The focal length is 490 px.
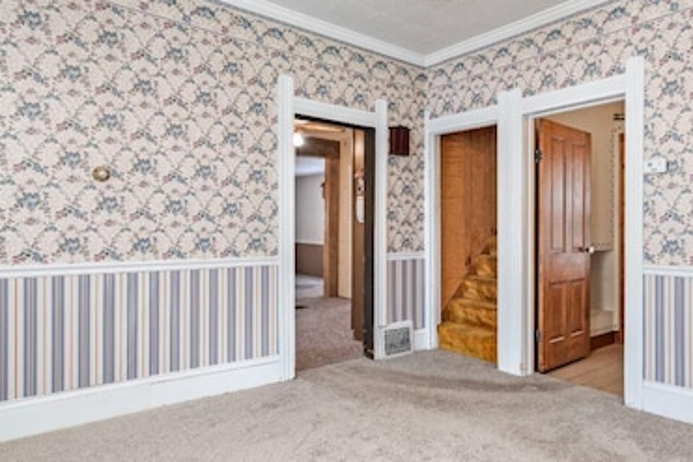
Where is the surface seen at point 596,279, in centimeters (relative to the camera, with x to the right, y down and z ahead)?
(268, 52, 481)

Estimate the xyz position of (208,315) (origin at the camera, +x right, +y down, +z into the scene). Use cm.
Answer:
(-93, 60, 370)

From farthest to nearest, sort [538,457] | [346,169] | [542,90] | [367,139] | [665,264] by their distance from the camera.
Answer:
[346,169], [367,139], [542,90], [665,264], [538,457]

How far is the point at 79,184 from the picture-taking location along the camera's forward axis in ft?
10.8

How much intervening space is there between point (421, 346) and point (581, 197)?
2.07 metres

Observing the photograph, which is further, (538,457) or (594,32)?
(594,32)

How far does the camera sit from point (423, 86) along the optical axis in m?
4.79

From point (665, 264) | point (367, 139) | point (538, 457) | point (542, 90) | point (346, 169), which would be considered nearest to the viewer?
point (538, 457)

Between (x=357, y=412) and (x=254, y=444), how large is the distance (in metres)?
0.68

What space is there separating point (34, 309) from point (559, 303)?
3.67 metres

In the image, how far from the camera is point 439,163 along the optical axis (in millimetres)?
4798

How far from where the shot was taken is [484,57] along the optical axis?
4.16 m

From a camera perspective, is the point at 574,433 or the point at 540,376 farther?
the point at 540,376

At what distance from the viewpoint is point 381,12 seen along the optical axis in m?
3.83

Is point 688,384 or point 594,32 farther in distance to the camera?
point 594,32

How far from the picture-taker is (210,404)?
3.47 metres

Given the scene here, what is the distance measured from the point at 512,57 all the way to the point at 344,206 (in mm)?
4743

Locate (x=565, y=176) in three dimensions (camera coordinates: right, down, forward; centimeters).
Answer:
(193, -48, 403)

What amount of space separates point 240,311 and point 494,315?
2.21 meters

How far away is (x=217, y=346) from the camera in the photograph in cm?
373

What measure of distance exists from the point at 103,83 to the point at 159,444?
7.12ft

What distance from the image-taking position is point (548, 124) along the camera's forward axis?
12.7 ft

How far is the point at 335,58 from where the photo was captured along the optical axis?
4.25 metres
